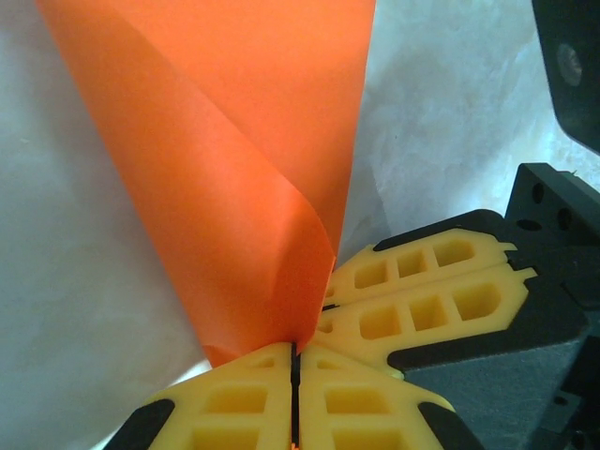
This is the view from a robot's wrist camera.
(1) Give the depth of the spot at pixel (479,401) relative to the camera. I need it in centimetres.
Solution: 7.9
(2) I'd like the distance from the camera to the spot at pixel (503,271). I need it in centimetres.
Solution: 8.8
(3) In the actual world, the spot at pixel (102,254) is how far from the spot at pixel (401,166) in centimetres?
Solution: 10.6
